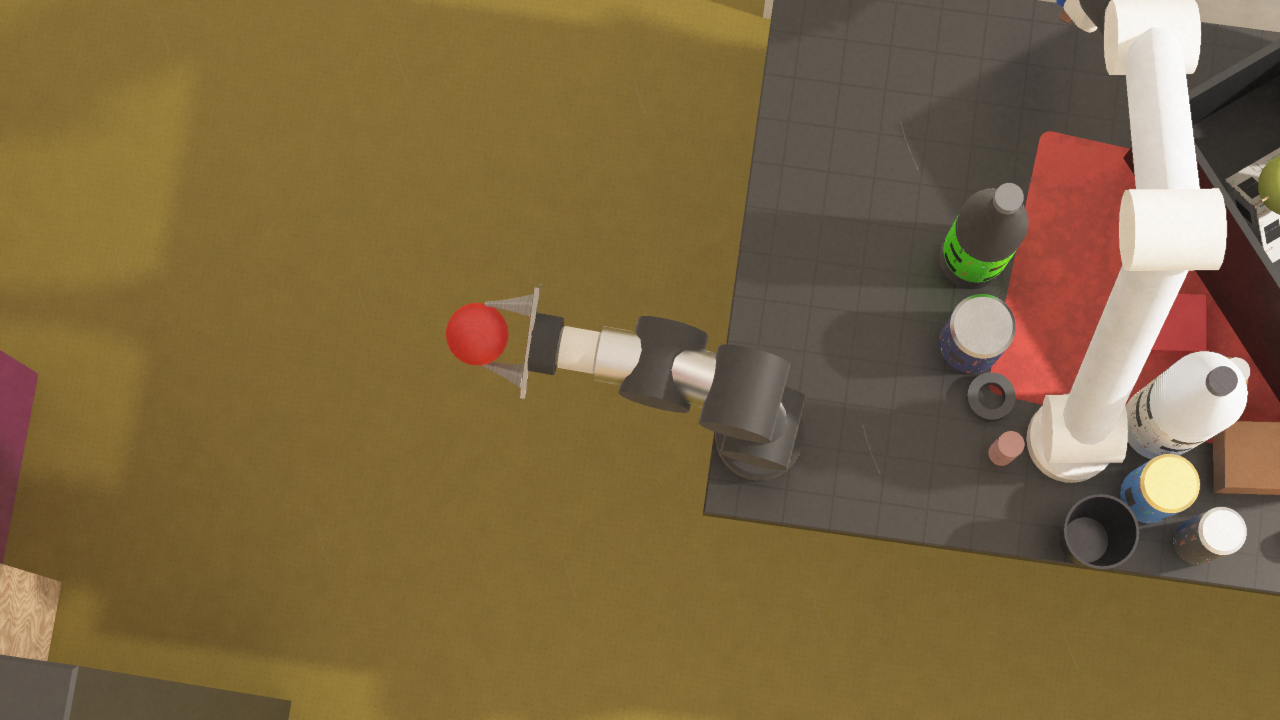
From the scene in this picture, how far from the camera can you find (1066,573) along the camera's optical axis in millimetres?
3295

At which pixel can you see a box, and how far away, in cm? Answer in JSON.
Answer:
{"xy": [1184, 326], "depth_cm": 271.2}

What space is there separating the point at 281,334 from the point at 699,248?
0.617 m

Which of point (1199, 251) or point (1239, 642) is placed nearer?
point (1199, 251)

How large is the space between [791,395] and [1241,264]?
520mm

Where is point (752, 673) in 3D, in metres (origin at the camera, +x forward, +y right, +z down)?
(3.275, 0.158, 0.441)

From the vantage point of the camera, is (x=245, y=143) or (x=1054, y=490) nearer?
(x=1054, y=490)

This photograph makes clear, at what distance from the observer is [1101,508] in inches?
104.03

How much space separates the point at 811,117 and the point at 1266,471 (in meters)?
0.669

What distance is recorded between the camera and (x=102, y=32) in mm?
3443

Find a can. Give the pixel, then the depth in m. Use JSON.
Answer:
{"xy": [977, 333], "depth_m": 2.622}

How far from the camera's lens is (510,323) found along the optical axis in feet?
11.033

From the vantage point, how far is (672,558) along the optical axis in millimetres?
3303

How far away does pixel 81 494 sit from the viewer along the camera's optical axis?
332.6 centimetres

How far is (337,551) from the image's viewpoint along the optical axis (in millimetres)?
3309

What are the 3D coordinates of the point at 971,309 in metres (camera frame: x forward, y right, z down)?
(2.627, 0.374, -0.057)

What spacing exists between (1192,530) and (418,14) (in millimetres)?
1450

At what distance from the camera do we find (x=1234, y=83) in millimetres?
2630

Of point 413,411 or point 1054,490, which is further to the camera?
point 413,411
